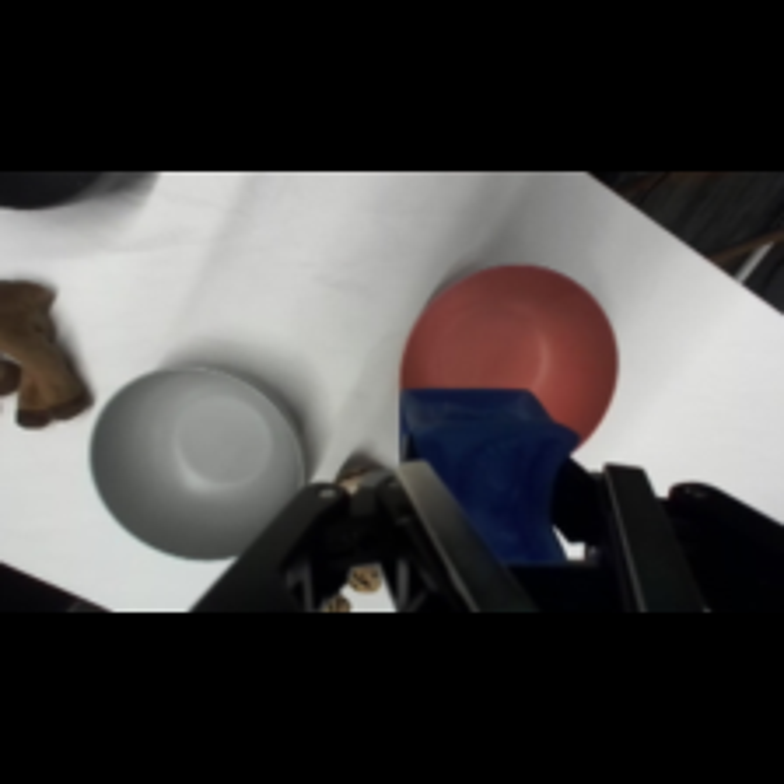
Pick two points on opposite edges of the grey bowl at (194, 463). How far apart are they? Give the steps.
Real size ≈ 16.3 cm
Edge pixels: (126, 528), (262, 392)
Size in the image = √((262 − 126)² + (528 − 392)²) = 192 px
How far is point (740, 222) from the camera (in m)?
1.289
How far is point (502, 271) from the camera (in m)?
0.321
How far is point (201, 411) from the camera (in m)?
0.388
